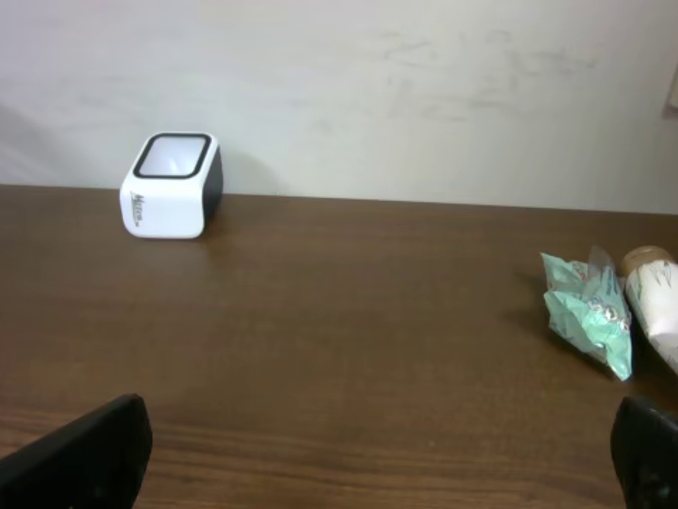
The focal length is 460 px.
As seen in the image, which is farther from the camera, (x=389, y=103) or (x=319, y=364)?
(x=389, y=103)

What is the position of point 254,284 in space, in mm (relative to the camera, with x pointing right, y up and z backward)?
(-80, -29, -451)

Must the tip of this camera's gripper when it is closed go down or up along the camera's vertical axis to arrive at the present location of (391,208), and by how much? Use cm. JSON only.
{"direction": "up", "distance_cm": 9.5}

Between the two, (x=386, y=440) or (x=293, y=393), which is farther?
(x=293, y=393)

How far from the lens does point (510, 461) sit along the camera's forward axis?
0.28m

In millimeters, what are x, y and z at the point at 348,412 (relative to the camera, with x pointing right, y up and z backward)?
(7, -107, -312)

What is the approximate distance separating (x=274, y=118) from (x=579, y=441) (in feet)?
1.60

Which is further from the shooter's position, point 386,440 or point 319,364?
point 319,364

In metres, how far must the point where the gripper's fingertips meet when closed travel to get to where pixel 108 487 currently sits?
0.05

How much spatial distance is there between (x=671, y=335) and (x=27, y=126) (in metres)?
0.77

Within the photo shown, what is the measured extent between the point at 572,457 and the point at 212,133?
54.0 cm

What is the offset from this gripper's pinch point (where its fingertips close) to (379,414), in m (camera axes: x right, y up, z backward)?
(0.021, -0.074, -0.216)

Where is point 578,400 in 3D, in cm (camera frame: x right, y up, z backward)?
(17.2, -10.5, -31.5)

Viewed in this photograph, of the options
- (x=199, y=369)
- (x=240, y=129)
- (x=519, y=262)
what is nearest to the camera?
(x=199, y=369)

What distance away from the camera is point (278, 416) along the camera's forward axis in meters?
0.31

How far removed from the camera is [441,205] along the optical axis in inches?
24.09

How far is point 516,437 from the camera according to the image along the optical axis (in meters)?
0.29

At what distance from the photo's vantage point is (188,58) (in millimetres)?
570

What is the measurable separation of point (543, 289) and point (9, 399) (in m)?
0.45

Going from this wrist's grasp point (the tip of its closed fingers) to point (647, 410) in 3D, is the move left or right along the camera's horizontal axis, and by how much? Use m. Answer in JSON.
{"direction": "right", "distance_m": 0.050}

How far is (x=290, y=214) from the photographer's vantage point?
1.936ft

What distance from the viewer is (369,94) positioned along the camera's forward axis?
0.56 m

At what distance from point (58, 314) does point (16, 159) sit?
0.37 meters

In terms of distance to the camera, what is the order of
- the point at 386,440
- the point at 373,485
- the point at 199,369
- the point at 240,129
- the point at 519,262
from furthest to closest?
the point at 240,129 → the point at 519,262 → the point at 199,369 → the point at 386,440 → the point at 373,485

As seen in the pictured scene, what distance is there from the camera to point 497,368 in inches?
13.60

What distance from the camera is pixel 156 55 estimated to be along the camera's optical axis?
1.879 ft

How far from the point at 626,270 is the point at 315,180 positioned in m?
0.39
